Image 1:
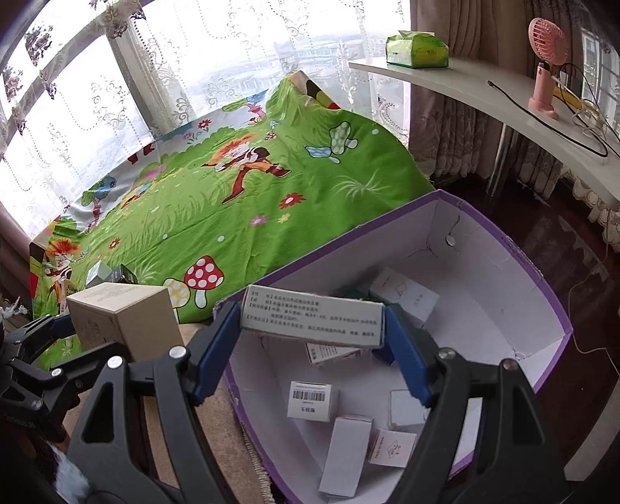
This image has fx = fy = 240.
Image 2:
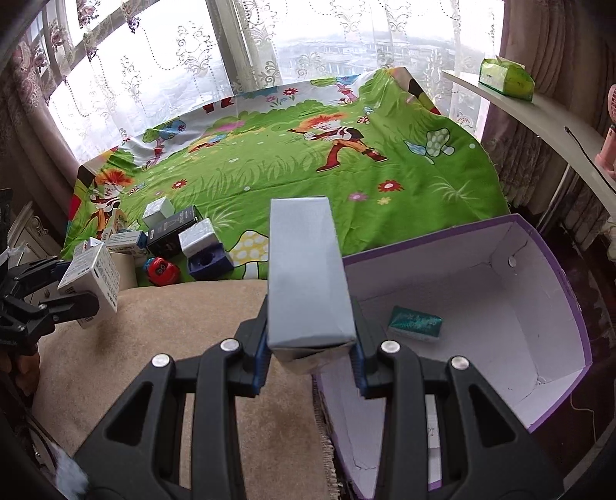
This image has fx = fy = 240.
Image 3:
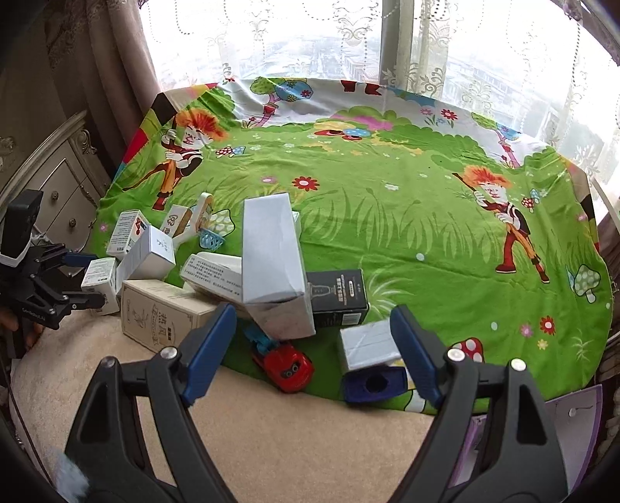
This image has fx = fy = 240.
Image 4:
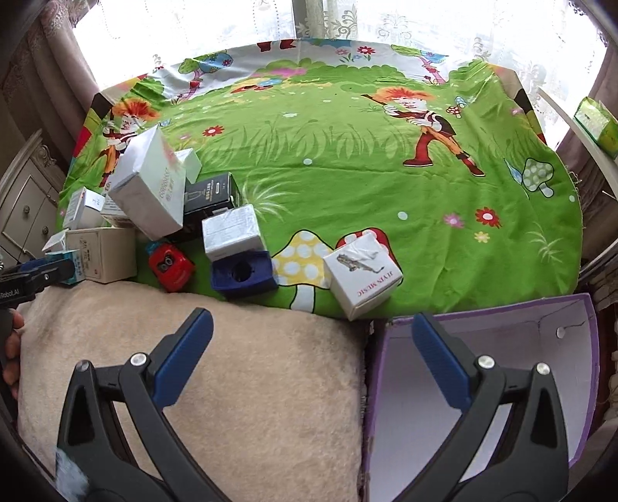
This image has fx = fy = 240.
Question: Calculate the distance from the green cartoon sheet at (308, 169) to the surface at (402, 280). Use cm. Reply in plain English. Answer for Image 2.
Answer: Taking depth into account, the green cartoon sheet at (308, 169) and the surface at (402, 280) are 22.0 centimeters apart.

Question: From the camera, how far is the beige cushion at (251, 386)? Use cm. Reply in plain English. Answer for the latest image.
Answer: The beige cushion at (251, 386) sits 10.8 centimeters from the camera.

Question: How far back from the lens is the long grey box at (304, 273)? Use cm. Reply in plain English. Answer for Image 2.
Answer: The long grey box at (304, 273) sits 10.1 centimeters from the camera.

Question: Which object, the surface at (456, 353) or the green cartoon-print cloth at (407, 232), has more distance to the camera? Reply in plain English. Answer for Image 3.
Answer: Between the surface at (456, 353) and the green cartoon-print cloth at (407, 232), the one lying at greater depth is the green cartoon-print cloth at (407, 232).

